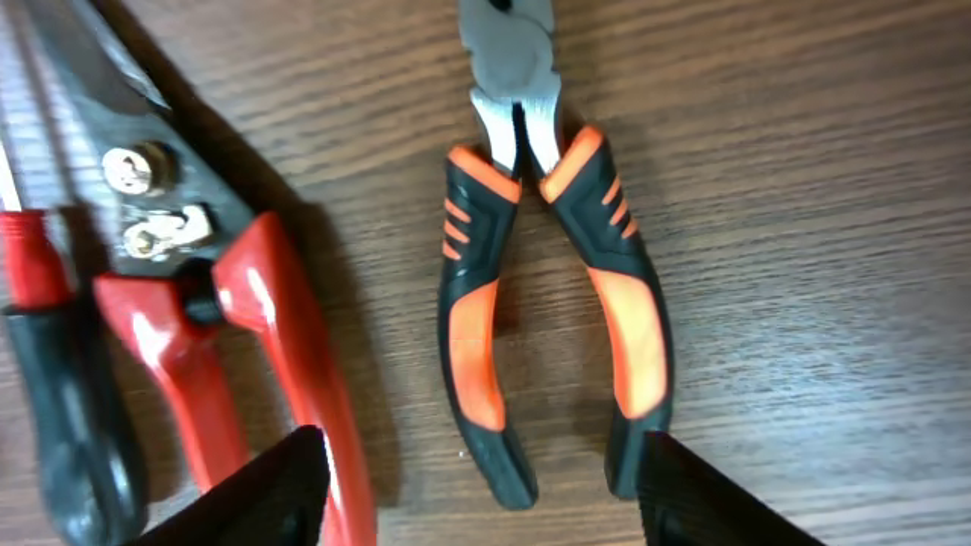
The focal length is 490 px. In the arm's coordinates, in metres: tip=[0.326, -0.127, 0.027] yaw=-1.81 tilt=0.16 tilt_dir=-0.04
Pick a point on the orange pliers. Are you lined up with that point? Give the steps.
Orange pliers: at (475, 319)
Going straight down, the gripper lands at: (483, 398)
Error right in the image ~ -0.002 m
Error up in the image ~ 0.020 m
Image right, in the arm's axes = (cos(yaw), sin(yaw)) = (cos(-1.81), sin(-1.81)) = (-0.237, -0.972)
Image up, in the arm's axes = (-sin(yaw), cos(yaw)) = (0.972, -0.237)
Move = error right * image right + error up * image up = -0.002 * (-0.237, -0.972) + 0.020 * (0.972, -0.237) = (0.020, -0.003) m
Target = tip + move = (0.326, -0.127) + (0.020, -0.003) = (0.346, -0.130) m
Length of the move = sqrt(0.020**2 + (-0.003)**2) = 0.02022 m
Lined up (within 0.02 m)? 0.02022 >= 0.02, so no
